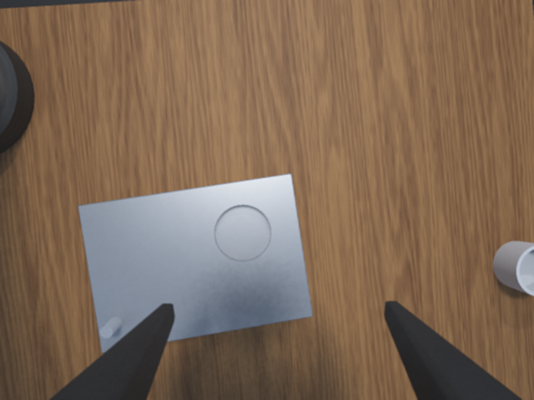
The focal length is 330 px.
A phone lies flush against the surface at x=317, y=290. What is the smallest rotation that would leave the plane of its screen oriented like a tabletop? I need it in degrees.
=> ~0°
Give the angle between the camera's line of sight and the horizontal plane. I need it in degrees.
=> ~87°
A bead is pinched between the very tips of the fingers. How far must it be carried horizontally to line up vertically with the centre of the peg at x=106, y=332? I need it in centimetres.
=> ~9 cm
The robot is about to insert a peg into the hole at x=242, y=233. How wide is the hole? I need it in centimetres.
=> ~3 cm
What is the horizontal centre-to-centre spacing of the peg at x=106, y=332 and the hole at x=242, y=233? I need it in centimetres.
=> ~8 cm
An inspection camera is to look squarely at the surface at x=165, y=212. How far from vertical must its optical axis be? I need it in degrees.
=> ~0°
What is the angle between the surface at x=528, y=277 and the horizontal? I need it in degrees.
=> ~0°
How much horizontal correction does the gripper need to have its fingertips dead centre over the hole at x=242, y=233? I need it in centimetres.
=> ~2 cm
